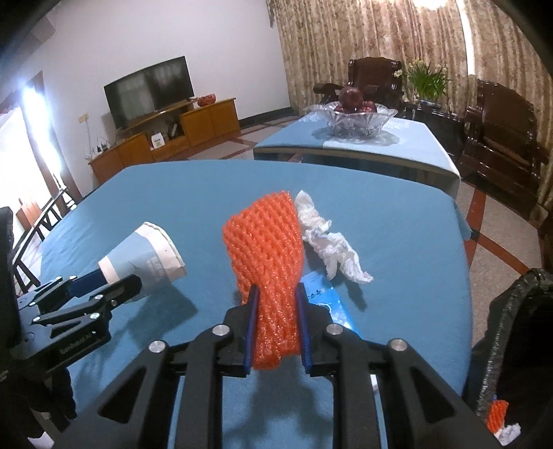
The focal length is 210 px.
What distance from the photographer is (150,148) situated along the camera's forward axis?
219.8 cm

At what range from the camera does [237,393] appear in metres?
0.14

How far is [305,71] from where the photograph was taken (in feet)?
8.99

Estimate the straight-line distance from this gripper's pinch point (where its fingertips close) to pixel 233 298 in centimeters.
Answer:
10.4

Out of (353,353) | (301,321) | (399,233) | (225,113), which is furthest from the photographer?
(225,113)

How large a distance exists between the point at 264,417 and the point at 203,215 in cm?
31.1

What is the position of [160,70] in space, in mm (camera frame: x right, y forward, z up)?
(-1480, 1786, 2102)

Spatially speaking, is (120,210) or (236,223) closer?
(236,223)

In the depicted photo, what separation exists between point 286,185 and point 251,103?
341.6 cm

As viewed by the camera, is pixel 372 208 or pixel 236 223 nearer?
pixel 236 223

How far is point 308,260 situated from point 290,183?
18.8 centimetres

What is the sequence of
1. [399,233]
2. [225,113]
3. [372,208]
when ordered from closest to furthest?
[399,233]
[372,208]
[225,113]

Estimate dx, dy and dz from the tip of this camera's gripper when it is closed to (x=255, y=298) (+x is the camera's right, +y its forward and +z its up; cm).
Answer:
(-1.2, -2.3, 0.3)

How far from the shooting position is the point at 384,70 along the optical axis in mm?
1672

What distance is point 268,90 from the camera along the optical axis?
3083mm

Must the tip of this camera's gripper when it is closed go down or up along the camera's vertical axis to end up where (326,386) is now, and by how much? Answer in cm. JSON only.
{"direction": "down", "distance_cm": 8.4}

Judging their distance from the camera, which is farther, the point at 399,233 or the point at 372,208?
the point at 372,208

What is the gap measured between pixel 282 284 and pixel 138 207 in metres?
0.47

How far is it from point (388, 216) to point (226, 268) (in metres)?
0.23

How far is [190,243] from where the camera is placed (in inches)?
11.71

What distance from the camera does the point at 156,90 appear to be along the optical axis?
190.7 centimetres

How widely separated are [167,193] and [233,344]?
1.560 feet

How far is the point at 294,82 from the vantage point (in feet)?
10.04

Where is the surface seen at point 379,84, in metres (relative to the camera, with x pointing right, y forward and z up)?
(1.205, 1.807, 1.775)

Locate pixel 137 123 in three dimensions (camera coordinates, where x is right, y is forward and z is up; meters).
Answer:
(-1.702, 1.908, 1.356)

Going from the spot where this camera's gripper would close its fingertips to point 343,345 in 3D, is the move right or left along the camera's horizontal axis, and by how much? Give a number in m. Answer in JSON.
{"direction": "right", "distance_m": 0.022}

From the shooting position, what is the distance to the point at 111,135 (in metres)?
1.94
